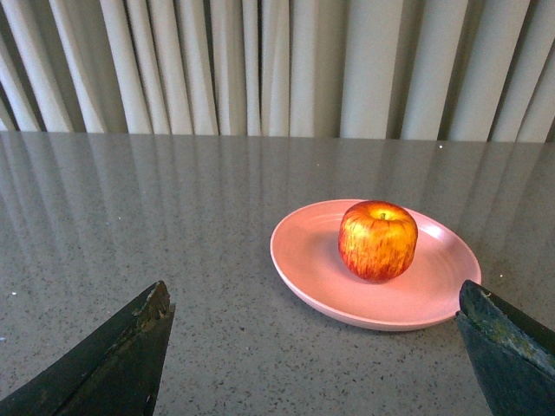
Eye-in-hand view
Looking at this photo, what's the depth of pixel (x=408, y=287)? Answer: Approx. 31.9 cm.
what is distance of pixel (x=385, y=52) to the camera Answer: Approx. 63.1 cm.
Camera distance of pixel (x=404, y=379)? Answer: Approx. 24.1 cm.
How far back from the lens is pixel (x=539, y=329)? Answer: Approx. 7.7 cm.
